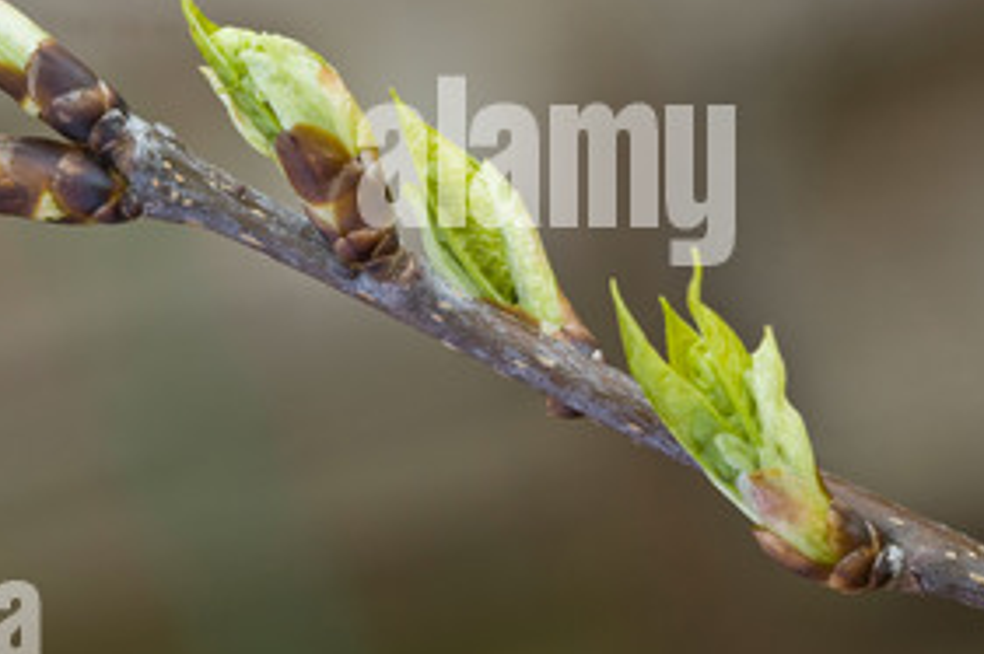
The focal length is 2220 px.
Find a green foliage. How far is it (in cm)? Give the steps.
Pixel: (737, 421)
Edges: (614, 281), (835, 561)
Size in pixels = √((835 − 614)² + (561 − 281)²) = 357 px
Actual size ≈ 1.7 cm
Depth = focal length × actual size ÷ size in pixels = 2220 × 1.7 ÷ 357 = 10.6 cm
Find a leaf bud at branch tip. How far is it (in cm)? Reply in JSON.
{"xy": [1, 43], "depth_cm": 10.3}
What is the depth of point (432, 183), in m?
0.111
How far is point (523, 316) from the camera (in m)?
0.112
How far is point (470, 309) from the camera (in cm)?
11.1
